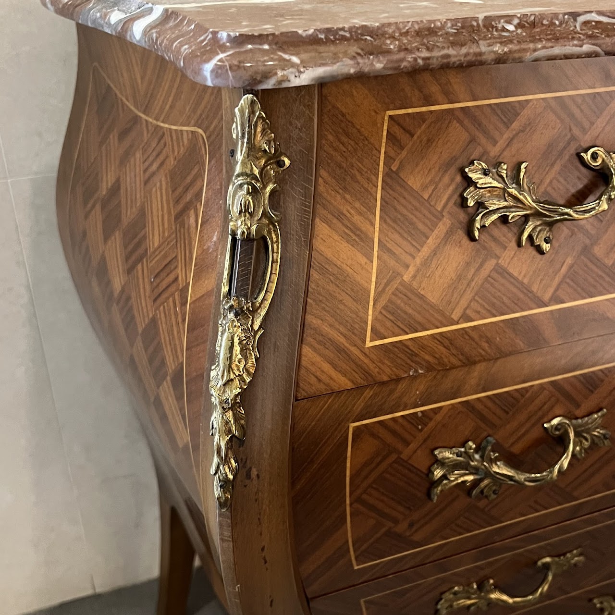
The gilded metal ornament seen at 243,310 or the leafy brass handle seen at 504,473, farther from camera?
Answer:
The leafy brass handle
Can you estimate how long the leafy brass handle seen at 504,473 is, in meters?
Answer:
~0.140 m
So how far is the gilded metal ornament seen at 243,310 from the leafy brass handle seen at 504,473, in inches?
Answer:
~10.2 in
